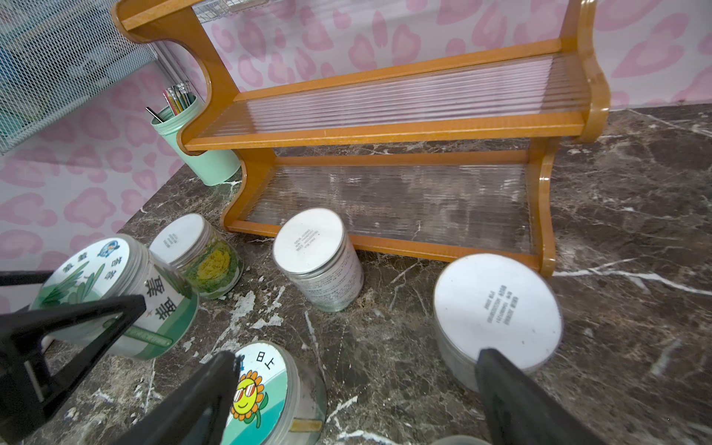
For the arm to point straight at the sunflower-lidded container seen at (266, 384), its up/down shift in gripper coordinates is 0.120 m down.
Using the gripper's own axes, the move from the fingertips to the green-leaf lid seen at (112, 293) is 0.186 m left, 0.042 m down and 0.083 m forward.
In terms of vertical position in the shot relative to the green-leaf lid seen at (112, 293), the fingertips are further down.
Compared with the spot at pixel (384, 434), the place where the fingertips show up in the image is higher.
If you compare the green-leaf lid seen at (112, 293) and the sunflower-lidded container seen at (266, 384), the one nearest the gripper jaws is the sunflower-lidded container.
